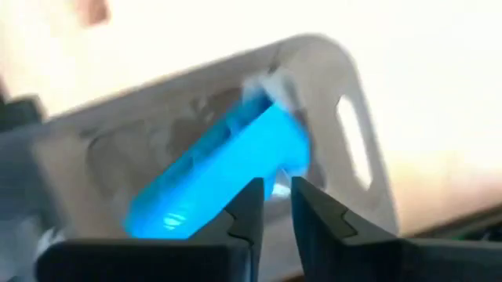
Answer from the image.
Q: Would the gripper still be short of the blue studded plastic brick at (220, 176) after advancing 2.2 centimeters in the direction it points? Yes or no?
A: Yes.
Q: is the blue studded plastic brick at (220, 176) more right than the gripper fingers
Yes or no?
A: No.
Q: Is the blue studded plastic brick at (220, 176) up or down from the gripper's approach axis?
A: Down.
